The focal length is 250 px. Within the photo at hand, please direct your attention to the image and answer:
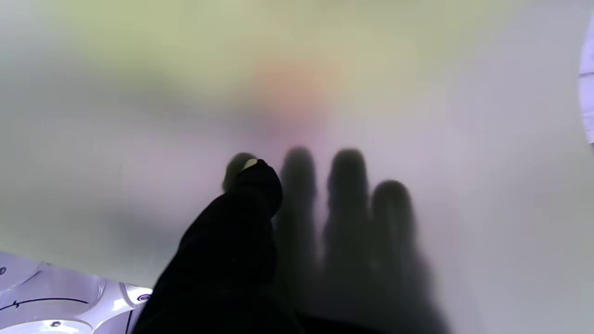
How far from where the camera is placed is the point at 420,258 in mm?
105

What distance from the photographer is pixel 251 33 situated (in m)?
0.099

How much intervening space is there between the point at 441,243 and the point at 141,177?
0.128 metres

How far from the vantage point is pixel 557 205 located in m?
0.102

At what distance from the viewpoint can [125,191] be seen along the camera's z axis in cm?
10.5

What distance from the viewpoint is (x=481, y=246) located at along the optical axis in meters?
0.105

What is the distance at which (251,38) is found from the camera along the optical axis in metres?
0.100

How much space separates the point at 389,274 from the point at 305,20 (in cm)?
10.7

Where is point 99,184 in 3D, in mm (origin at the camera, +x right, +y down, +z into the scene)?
(-80, 3, 104)

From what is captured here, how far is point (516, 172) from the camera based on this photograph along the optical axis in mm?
104

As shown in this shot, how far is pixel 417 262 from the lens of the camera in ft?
0.344

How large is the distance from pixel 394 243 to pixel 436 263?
0.020 meters

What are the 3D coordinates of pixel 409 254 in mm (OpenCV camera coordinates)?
(49, 32, 105)

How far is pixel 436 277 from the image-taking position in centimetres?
10.5

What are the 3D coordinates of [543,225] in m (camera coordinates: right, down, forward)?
(0.103, 0.020, 0.102)

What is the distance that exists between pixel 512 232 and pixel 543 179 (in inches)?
0.97
